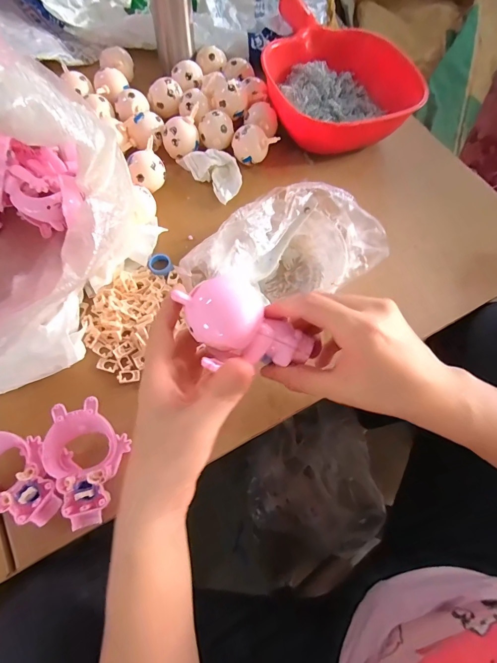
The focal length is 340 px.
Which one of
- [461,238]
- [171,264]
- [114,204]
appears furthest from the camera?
[461,238]

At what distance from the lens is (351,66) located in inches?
20.53

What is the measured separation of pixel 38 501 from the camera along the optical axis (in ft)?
0.946

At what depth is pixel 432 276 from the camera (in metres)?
0.434

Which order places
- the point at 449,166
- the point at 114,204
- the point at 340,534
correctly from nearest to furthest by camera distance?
the point at 114,204 → the point at 449,166 → the point at 340,534

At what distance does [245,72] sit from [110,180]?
0.332 meters

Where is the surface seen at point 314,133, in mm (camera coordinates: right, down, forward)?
(86, -259, 449)

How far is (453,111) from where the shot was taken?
1.835 ft

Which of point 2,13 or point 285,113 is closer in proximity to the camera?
point 285,113

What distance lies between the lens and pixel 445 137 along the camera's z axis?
1.816ft

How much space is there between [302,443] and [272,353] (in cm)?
48.8

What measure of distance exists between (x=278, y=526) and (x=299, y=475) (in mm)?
112

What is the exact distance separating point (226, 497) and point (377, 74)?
2.573 feet

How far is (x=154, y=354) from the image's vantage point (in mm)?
229

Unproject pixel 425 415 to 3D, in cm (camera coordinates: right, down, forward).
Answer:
(11.8, 5.6, 22.8)

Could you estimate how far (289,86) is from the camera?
482mm

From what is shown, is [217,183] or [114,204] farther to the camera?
[217,183]

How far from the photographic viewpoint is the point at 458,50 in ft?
1.852

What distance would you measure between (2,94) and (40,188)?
13.4 cm

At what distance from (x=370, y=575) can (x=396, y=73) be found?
64.9 cm

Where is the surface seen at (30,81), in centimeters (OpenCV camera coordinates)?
(-17.3, -19.8, 27.1)

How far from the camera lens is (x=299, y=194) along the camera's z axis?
39.7cm

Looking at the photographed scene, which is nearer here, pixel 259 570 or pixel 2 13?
pixel 2 13
